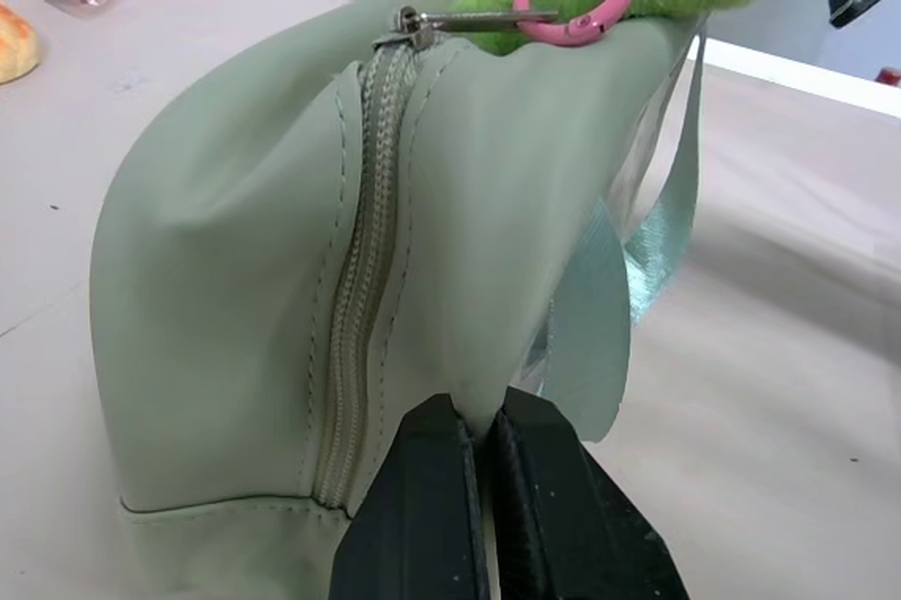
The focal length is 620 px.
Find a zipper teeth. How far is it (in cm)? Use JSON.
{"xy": [391, 74], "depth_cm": 8.9}
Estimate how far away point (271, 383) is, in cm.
11.1
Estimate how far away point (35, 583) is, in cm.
18.1
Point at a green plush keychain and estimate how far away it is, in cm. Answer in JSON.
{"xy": [503, 43], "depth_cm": 10.4}
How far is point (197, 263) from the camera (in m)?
0.097
